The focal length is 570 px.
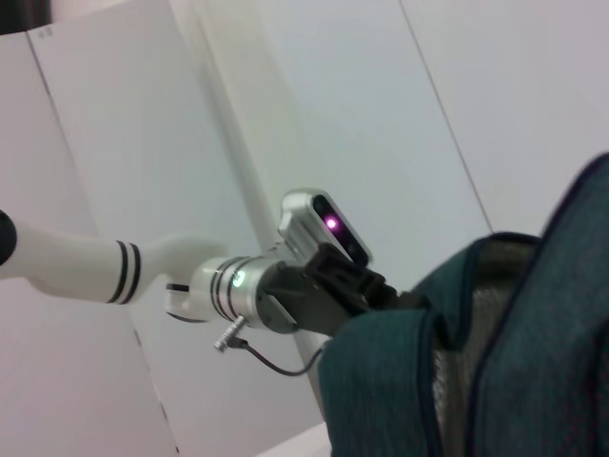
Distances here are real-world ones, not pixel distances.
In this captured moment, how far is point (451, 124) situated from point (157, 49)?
987 mm

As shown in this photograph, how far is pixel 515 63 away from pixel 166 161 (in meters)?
1.00

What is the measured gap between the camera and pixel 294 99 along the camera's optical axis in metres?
1.08

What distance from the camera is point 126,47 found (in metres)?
1.48

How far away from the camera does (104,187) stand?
56.39 inches

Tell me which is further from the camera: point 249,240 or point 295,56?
point 249,240

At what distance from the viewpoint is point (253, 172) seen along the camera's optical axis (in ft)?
4.45

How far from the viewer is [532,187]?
66.8 centimetres

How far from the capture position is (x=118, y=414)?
1.42m

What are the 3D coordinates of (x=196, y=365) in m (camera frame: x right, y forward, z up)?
(-0.288, 1.453, -0.339)

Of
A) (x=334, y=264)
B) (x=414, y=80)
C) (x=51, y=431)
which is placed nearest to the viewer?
(x=334, y=264)

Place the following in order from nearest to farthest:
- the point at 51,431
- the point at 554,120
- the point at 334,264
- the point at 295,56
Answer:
the point at 334,264 → the point at 554,120 → the point at 295,56 → the point at 51,431

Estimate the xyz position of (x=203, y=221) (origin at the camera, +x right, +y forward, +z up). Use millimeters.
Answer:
(-270, 1443, 23)

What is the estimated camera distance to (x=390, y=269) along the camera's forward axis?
96.3cm

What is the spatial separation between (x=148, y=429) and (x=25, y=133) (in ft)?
2.58

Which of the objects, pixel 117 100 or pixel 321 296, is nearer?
pixel 321 296

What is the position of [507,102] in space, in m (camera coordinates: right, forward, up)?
(0.225, 0.663, 0.146)

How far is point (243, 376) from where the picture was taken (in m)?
1.46

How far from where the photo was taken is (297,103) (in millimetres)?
1075

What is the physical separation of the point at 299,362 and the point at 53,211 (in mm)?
708

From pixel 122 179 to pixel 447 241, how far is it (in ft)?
3.01

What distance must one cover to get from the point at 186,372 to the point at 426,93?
3.235 ft
